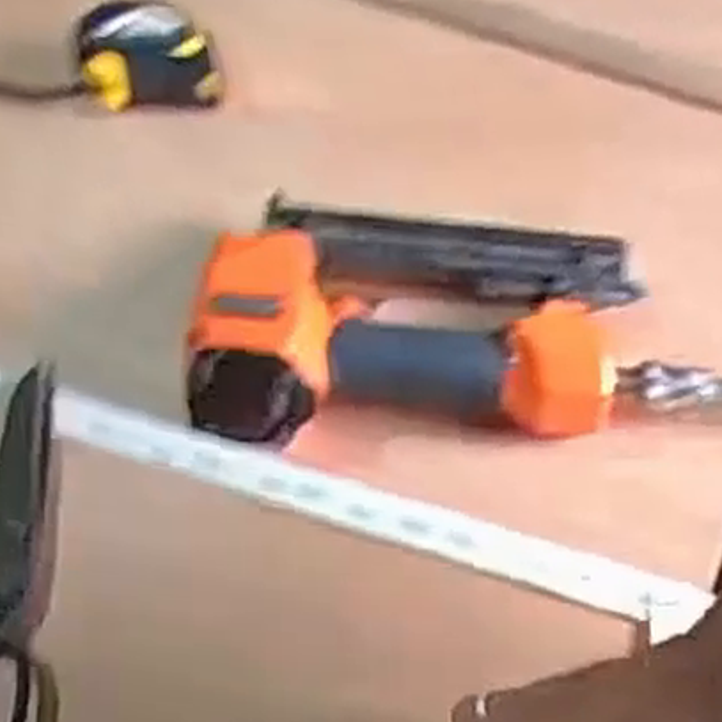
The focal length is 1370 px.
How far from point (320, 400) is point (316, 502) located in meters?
0.103

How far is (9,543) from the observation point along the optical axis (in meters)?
0.506

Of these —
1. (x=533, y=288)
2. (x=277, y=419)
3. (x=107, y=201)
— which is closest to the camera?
(x=277, y=419)

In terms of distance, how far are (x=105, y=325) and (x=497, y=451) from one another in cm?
19.6

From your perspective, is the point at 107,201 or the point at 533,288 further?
the point at 107,201

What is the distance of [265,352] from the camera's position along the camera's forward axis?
0.598 m

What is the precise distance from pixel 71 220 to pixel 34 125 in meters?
0.077

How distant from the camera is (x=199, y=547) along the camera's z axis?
1.683 ft

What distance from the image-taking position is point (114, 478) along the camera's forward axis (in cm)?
52.5

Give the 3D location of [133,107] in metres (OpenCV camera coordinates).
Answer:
(-0.134, -0.150, 0.812)

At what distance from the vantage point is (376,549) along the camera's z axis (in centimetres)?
51.2

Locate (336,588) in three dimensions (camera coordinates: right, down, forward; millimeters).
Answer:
(-9, 84, 505)

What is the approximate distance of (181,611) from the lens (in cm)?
50.0

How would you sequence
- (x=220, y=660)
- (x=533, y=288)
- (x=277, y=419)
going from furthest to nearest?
(x=533, y=288), (x=277, y=419), (x=220, y=660)

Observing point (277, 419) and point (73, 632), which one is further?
point (277, 419)

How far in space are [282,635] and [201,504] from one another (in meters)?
0.061

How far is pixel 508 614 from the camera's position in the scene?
1.611 ft

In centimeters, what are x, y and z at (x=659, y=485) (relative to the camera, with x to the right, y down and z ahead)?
(13.8, 5.7, 63.0)

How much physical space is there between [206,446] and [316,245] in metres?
0.175

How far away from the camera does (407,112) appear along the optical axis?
2.717 feet

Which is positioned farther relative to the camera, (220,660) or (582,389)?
(582,389)

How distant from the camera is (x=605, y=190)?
0.819 meters

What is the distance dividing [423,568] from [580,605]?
0.059 metres
